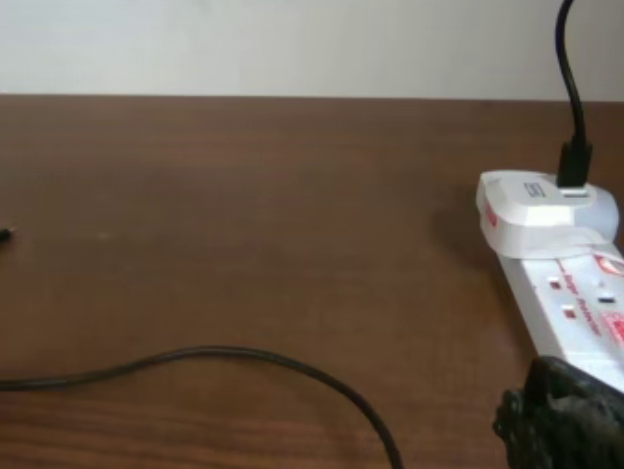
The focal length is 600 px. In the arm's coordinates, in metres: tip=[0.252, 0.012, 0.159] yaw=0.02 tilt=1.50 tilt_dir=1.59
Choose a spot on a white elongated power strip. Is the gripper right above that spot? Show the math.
White elongated power strip: pixel (599, 325)
Spot straight below the gripper: below the picture
Error right in the picture ≈ 0.176 m
Error up in the picture ≈ 0.158 m
Picture right, in the arm's axes = (cos(yaw), sin(yaw)) = (cos(0.02), sin(0.02)) = (1.000, 0.020)
Picture up, in the arm's axes = (-sin(yaw), cos(yaw)) = (-0.020, 1.000)
Move = error right * picture right + error up * picture up = 0.176 * (1.000, 0.020) + 0.158 * (-0.020, 1.000) = (0.173, 0.162) m
Goal = tip + move = (0.252, 0.012) + (0.173, 0.162) = (0.425, 0.174) m
Length of the move = sqrt(0.173^2 + 0.162^2) = 0.237 m
Lined up (within 0.02 m)? 0.237 >= 0.02, so no
